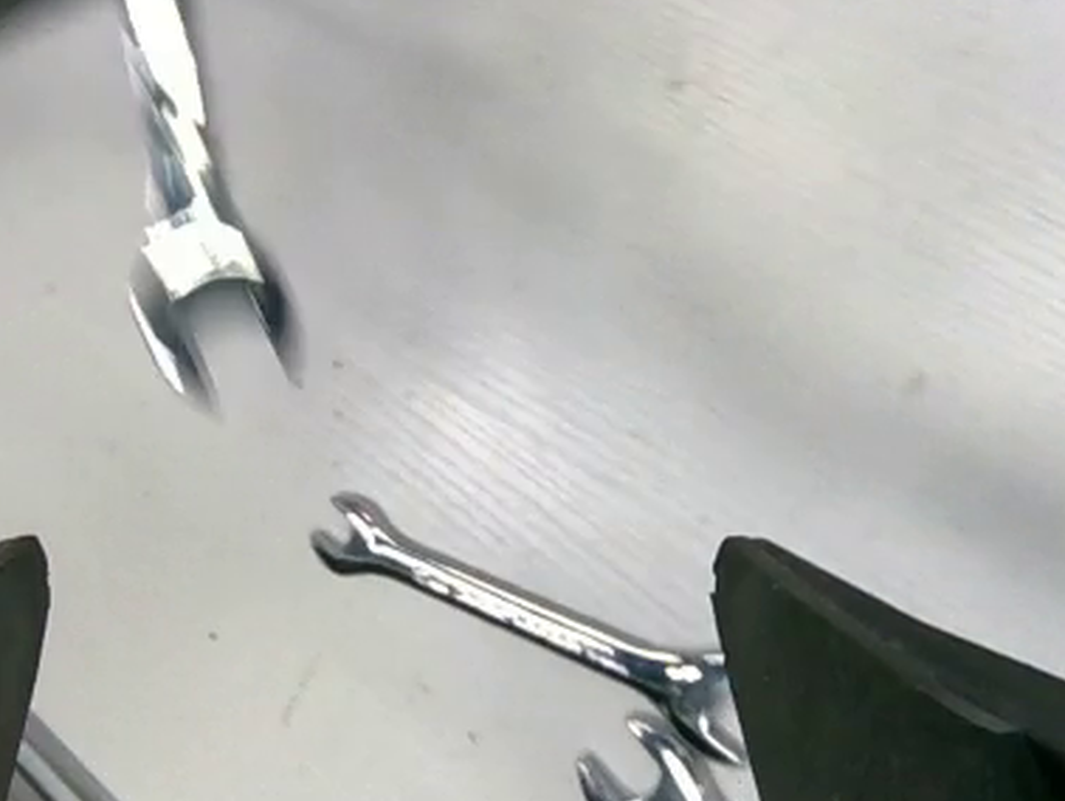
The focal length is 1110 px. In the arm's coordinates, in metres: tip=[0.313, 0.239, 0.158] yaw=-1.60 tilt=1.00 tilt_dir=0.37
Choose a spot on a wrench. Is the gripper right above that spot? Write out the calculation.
Wrench: pixel (680, 683)
Where the gripper would land: (718, 506)
Gap right in the picture ≈ -0.011 m
Gap up in the picture ≈ -0.047 m
Picture right, in the arm's axes = (cos(yaw), sin(yaw)) = (cos(-1.60), sin(-1.60)) = (-0.029, -1.000)
Picture up, in the arm's axes = (-sin(yaw), cos(yaw)) = (1.000, -0.029)
Move = gap right × picture right + gap up × picture up = -0.011 × (-0.029, -1.000) + (-0.047) × (1.000, -0.029) = (-0.047, 0.012) m
Goal = tip + move = (0.313, 0.239) + (-0.047, 0.012) = (0.266, 0.251) m
Distance to move = √((-0.047)² + 0.012²) = 0.049 m
Lined up (within 0.02 m)? 0.049 ≥ 0.02, so no
